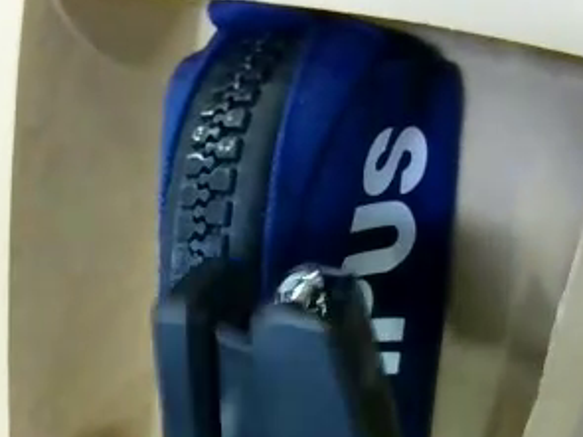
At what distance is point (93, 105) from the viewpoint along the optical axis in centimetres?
25.6

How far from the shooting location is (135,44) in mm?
263

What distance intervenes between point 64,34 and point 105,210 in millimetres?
72

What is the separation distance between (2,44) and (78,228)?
0.08 m

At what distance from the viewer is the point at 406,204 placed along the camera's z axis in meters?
0.22

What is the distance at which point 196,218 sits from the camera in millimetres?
179

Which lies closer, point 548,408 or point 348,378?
point 348,378

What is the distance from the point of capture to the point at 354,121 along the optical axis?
18.7 centimetres

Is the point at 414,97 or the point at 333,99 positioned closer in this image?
the point at 333,99

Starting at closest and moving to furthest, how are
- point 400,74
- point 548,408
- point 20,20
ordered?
point 548,408 < point 400,74 < point 20,20

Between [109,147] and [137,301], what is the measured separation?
71 mm

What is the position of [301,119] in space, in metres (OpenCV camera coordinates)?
(0.003, -0.025, 0.179)

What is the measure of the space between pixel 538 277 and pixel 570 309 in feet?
0.28

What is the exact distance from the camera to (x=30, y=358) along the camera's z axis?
0.26 metres

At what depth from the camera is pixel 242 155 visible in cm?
17.7

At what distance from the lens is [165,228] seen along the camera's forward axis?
18.8 cm

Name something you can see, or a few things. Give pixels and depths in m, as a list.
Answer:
- black stapler [283,426]: 0.116 m

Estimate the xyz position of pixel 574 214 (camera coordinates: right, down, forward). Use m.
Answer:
(0.088, -0.003, 0.215)
